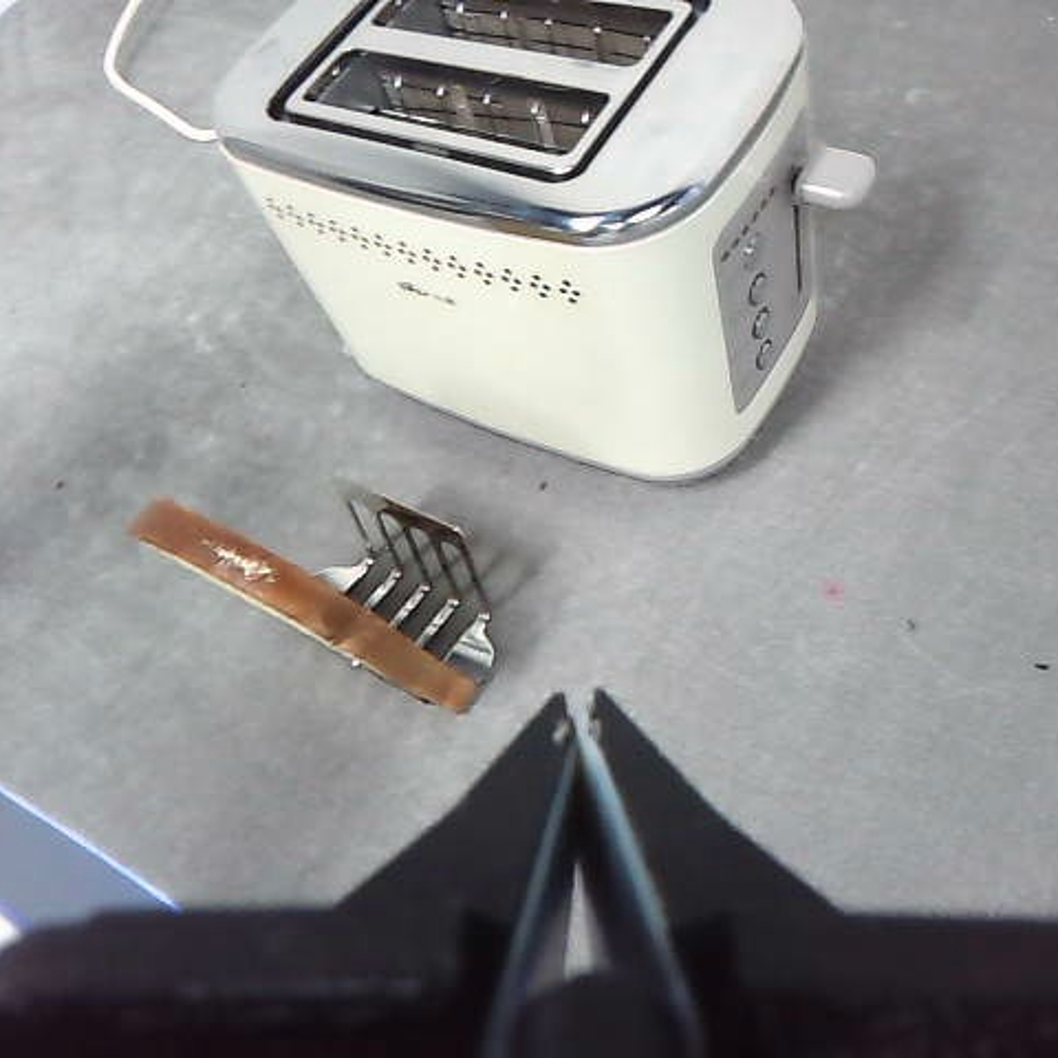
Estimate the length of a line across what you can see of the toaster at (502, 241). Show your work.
Real size: about 24.5 cm
Edges: (281, 241), (814, 241)
Size in the image = 814 - 281 = 533 px
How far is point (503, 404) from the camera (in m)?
0.49
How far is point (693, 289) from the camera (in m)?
0.38
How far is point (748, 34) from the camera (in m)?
0.38
